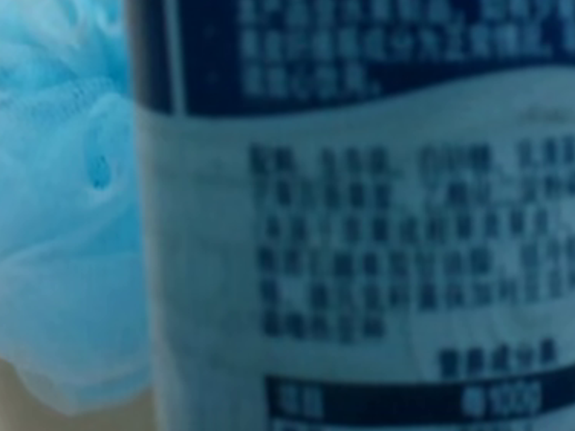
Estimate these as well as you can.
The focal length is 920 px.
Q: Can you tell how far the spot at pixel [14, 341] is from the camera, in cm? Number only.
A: 19.3
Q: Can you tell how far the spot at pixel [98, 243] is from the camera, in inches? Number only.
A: 7.3
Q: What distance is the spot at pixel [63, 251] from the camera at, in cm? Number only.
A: 18.7
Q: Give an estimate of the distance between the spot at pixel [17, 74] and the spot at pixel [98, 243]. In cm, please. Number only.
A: 3.8
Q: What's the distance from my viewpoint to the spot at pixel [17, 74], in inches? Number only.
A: 7.6
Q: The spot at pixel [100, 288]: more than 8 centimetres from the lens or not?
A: yes
